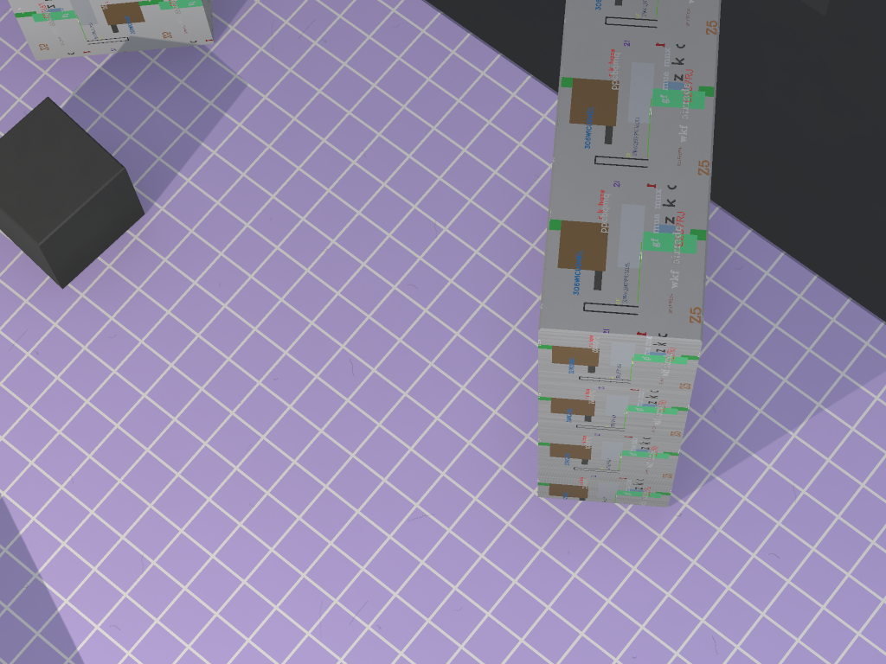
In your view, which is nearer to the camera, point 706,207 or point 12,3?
point 706,207

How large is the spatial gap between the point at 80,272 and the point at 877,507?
380 mm

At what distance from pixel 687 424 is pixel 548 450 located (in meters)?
0.101

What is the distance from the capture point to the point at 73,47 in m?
1.031

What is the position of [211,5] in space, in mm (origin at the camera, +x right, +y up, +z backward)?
(-113, 159, -1044)

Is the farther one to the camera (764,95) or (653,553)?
(764,95)

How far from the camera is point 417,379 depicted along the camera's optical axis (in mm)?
974

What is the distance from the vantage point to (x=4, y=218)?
3.167 ft

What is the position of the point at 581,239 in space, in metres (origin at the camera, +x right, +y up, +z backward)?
(0.050, 0.033, -0.767)

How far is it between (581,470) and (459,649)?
9.7 centimetres

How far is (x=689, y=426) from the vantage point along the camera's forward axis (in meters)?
0.961

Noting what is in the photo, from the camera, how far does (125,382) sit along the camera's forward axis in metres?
0.979

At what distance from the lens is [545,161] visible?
3.314 ft

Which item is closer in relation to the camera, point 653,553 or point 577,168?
point 577,168

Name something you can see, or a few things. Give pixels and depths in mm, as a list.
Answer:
- box [625,246]: 765 mm

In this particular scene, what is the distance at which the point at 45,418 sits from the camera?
975 millimetres

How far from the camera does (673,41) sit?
793 millimetres

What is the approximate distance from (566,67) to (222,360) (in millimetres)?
264
